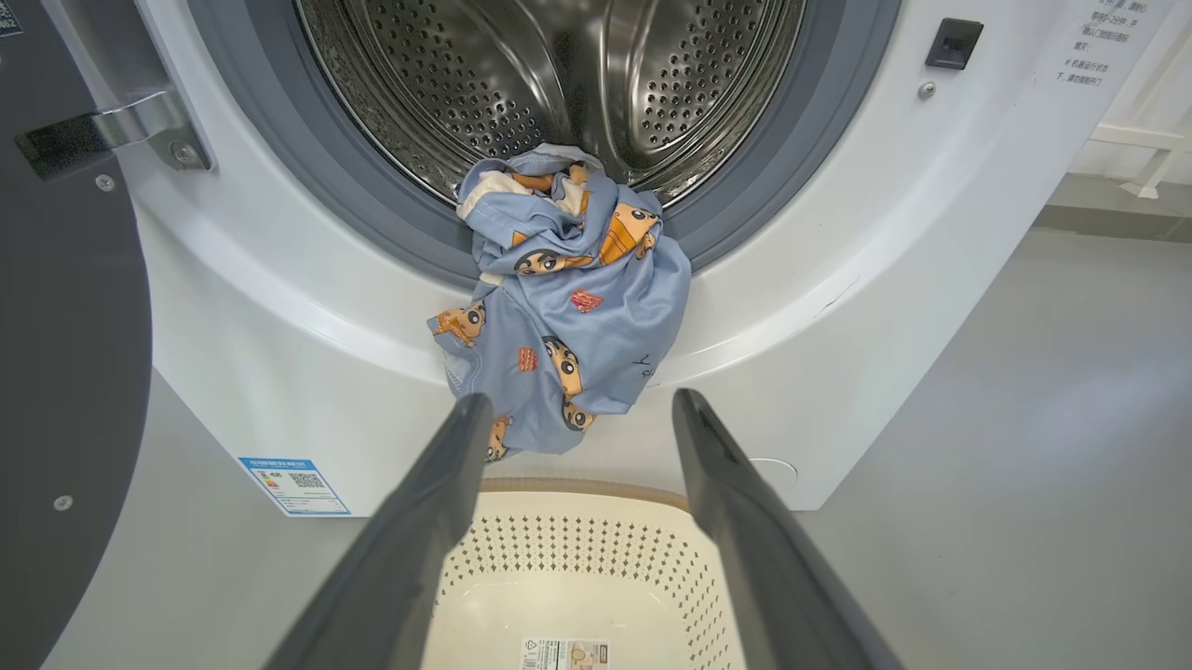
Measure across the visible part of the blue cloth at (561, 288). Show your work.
True span: about 24.6 cm
Edge pixels: (525, 449), (592, 158)
Span in the image = sqrt((592 - 525)^2 + (449 - 158)^2) = 299 px
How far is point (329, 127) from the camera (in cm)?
26.3
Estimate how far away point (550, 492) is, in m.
0.393
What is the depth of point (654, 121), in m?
0.585
